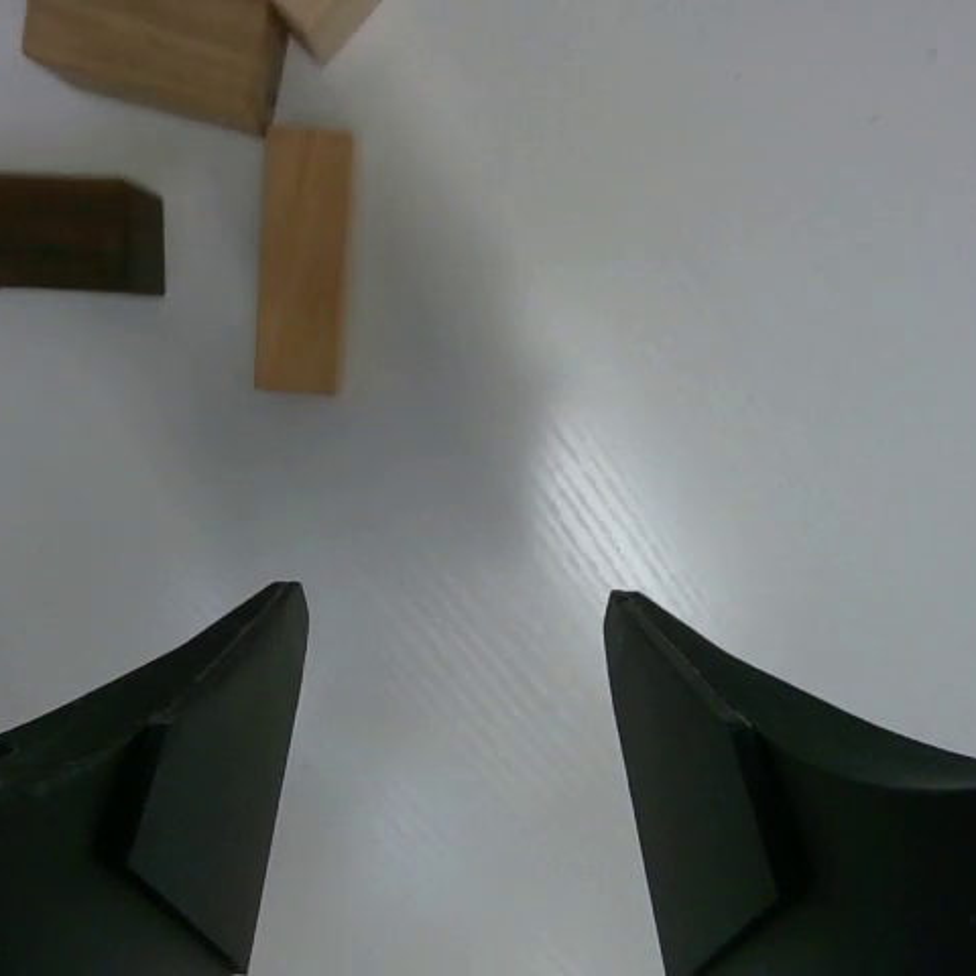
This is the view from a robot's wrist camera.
Width of the wide tan block at (308, 161) please.
24mm
Estimate the camera's range to the larger tan block at (202, 59).
A. 94mm
B. 204mm
B
If I drew a straight line from the larger tan block at (202, 59) to the wide tan block at (308, 161), how long would it be?
A. 232mm
B. 66mm
C. 35mm
D. 124mm
C
